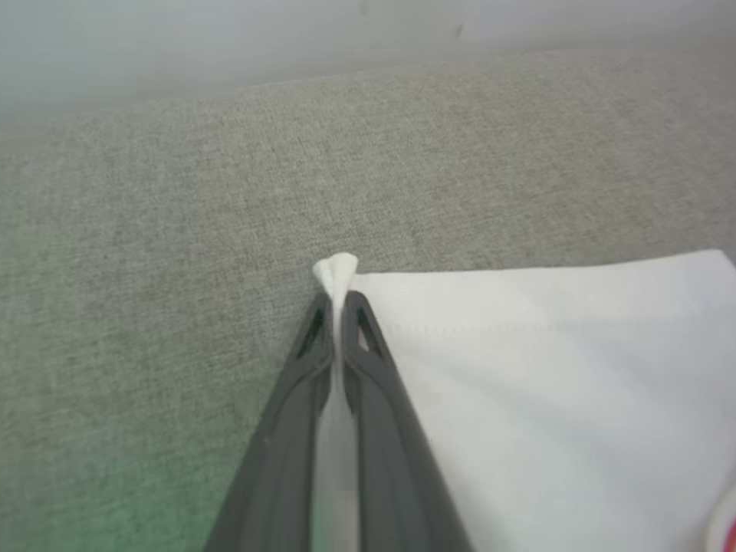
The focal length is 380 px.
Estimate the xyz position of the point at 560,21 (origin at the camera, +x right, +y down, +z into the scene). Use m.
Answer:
(0.147, -0.194, 0.286)

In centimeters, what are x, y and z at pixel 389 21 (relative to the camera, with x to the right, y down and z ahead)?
(1.4, -16.6, 23.8)

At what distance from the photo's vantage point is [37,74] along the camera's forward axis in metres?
0.186

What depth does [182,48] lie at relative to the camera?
20.5 cm

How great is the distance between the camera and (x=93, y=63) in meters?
0.193

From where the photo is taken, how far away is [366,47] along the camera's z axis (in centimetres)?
25.0

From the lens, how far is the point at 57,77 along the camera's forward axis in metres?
0.191

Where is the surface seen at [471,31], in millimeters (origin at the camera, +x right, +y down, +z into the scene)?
(75, -176, 268)

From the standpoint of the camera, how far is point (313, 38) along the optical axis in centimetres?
23.0

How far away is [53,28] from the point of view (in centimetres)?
16.9

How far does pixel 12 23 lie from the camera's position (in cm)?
15.9

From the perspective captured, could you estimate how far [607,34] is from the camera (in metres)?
0.311
